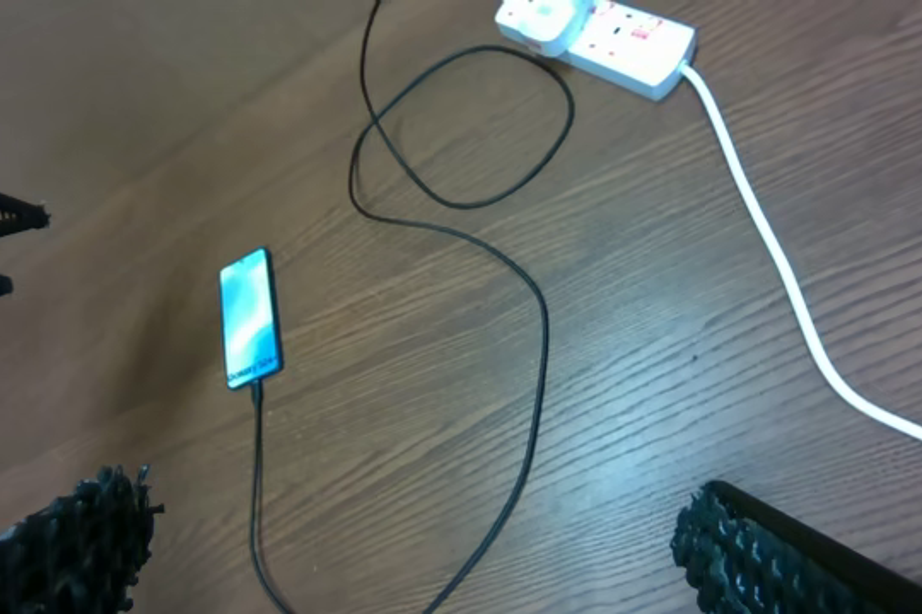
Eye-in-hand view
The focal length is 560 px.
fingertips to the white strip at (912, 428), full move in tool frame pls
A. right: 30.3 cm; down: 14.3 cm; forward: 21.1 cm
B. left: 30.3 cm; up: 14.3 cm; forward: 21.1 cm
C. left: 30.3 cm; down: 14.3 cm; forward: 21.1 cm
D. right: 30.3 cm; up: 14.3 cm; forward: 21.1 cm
A
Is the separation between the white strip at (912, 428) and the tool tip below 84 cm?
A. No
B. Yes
B
